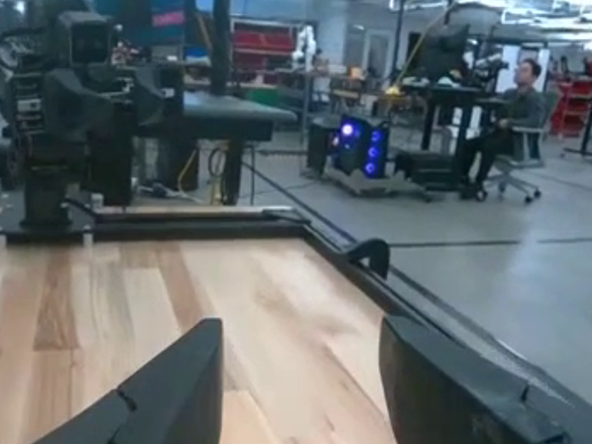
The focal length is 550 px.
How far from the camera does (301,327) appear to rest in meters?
0.562

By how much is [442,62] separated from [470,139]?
2.484ft

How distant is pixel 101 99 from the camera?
1.688ft

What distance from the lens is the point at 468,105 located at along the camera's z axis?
5211 mm

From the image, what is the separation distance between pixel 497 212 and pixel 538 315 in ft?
7.401

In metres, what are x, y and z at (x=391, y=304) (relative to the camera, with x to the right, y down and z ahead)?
(0.103, 0.091, 0.616)

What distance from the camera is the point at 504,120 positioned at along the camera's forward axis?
5.309 m

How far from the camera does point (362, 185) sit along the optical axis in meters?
5.227

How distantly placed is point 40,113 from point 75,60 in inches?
2.82

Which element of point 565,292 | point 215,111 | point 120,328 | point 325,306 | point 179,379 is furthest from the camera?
point 565,292

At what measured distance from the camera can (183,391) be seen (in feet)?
0.240

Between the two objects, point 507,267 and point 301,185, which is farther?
point 301,185

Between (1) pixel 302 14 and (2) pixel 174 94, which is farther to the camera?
(1) pixel 302 14

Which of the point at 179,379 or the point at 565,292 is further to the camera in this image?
the point at 565,292

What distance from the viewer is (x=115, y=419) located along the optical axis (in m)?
0.063

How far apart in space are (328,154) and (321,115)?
423 millimetres

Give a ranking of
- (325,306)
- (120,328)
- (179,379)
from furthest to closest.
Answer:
(325,306), (120,328), (179,379)

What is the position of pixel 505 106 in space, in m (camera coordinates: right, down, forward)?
(1.912, -1.054, 5.274)

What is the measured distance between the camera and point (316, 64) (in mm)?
5857

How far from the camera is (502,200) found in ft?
18.497

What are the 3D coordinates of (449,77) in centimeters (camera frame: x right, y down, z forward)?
(139.1, -131.7, 523.2)

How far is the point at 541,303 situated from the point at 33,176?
10.359 feet

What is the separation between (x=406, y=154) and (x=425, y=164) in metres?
0.208
